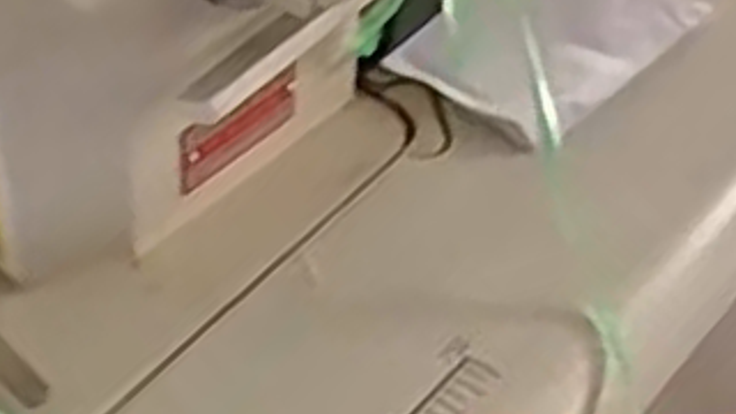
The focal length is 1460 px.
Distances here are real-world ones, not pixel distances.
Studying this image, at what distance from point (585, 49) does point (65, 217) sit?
20.0cm

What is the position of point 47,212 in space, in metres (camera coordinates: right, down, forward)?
(-0.096, 0.002, 0.428)

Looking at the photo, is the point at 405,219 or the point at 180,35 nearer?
the point at 180,35

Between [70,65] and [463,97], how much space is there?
6.12 inches

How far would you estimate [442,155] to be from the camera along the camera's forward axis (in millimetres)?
490

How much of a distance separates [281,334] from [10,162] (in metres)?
0.097

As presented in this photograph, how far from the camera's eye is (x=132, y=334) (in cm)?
42.8

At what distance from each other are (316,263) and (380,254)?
2.1 centimetres

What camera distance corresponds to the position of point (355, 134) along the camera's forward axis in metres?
0.503

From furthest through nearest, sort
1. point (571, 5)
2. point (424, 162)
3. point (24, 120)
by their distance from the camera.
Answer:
point (571, 5) > point (424, 162) > point (24, 120)

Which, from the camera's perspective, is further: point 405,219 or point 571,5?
point 571,5

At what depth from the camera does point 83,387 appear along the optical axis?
1.354 feet

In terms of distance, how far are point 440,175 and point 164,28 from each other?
0.114m

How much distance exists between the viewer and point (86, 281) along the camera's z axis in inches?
17.51

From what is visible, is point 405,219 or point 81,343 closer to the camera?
point 81,343

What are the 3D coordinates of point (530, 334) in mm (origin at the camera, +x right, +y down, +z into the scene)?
(48, 38, 439)

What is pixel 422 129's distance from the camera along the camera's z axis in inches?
19.63

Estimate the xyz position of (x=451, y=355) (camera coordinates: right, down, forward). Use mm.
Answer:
(24, 44, 431)

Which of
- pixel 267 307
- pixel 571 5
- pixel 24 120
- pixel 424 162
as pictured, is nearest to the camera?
pixel 24 120

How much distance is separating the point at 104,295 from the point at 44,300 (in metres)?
0.018

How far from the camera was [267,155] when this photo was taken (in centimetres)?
48.7

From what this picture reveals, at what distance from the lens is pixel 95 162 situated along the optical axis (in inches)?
16.72

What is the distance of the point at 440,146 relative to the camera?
0.493 metres
